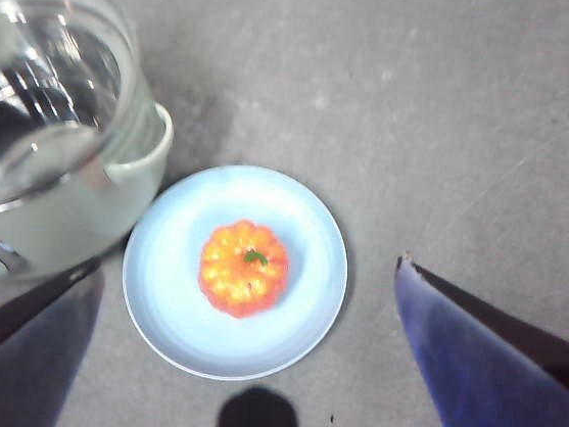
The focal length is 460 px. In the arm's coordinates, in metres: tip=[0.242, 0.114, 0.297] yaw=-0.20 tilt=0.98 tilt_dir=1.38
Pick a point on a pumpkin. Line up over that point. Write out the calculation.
Pumpkin: at (243, 269)
Where the gripper would land: (250, 418)
Gap right in the image ≈ -0.006 m
Gap up in the image ≈ 0.100 m
Image right, in the arm's axes = (cos(yaw), sin(yaw)) = (cos(-0.20), sin(-0.20)) = (0.980, -0.199)
Image up, in the arm's axes = (-sin(yaw), cos(yaw)) = (0.199, 0.980)
Move = gap right × image right + gap up × image up = -0.006 × (0.980, -0.199) + 0.100 × (0.199, 0.980) = (0.014, 0.099) m
Goal = tip + move = (0.242, 0.114) + (0.014, 0.099) = (0.256, 0.213) m
Length of the move = √(0.014² + 0.099²) = 0.100 m
Lined up to begin with (within 0.02 m)? 0.100 ≥ 0.02, so no
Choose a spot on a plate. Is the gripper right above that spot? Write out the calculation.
Plate: at (307, 243)
Where the gripper would land: (250, 418)
Gap right in the image ≈ 0.054 m
Gap up in the image ≈ 0.146 m
Image right, in the arm's axes = (cos(yaw), sin(yaw)) = (cos(-0.20), sin(-0.20)) = (0.980, -0.199)
Image up, in the arm's axes = (-sin(yaw), cos(yaw)) = (0.199, 0.980)
Move = gap right × image right + gap up × image up = 0.054 × (0.980, -0.199) + 0.146 × (0.199, 0.980) = (0.082, 0.132) m
Goal = tip + move = (0.242, 0.114) + (0.082, 0.132) = (0.324, 0.246) m
Length of the move = √(0.082² + 0.132²) = 0.155 m
Lined up (within 0.02 m)? 0.155 ≥ 0.02, so no
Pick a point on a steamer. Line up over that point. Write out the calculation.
Steamer: at (68, 211)
Where the gripper would land: (250, 418)
Gap right in the image ≈ -0.139 m
Gap up in the image ≈ 0.127 m
Image right, in the arm's axes = (cos(yaw), sin(yaw)) = (cos(-0.20), sin(-0.20)) = (0.980, -0.199)
Image up, in the arm's axes = (-sin(yaw), cos(yaw)) = (0.199, 0.980)
Move = gap right × image right + gap up × image up = -0.139 × (0.980, -0.199) + 0.127 × (0.199, 0.980) = (-0.111, 0.152) m
Goal = tip + move = (0.242, 0.114) + (-0.111, 0.152) = (0.131, 0.266) m
Length of the move = √((-0.111)² + 0.152²) = 0.188 m
Lined up to begin with (within 0.02 m)? 0.188 ≥ 0.02, so no
